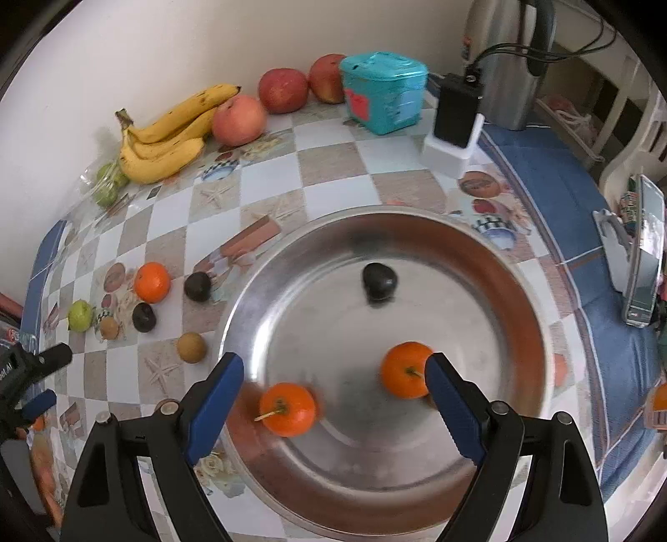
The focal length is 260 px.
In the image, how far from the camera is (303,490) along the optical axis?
133mm

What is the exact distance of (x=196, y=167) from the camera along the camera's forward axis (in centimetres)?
28.5

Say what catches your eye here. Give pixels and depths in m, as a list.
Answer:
- steel tray (492, 267): 0.161 m
- dark fruit (378, 281): 0.175 m

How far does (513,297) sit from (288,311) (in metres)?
0.17

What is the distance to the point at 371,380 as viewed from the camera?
17.0cm

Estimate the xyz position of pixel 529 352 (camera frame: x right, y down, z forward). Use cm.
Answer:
(14.0, 4.7, 13.8)

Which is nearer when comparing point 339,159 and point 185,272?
point 185,272

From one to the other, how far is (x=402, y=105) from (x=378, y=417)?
301 mm

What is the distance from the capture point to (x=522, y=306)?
0.480ft

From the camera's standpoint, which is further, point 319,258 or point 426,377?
point 319,258

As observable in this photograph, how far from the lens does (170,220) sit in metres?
0.25

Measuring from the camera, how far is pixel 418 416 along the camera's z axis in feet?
0.51

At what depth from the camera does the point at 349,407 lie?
165 millimetres

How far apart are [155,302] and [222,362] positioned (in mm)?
166

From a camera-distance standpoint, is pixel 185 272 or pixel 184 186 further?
pixel 184 186

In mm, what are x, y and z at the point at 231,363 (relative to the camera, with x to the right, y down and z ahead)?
(-43, 33, 99)

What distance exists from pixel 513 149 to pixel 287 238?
0.31m

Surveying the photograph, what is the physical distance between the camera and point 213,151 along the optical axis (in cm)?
29.7
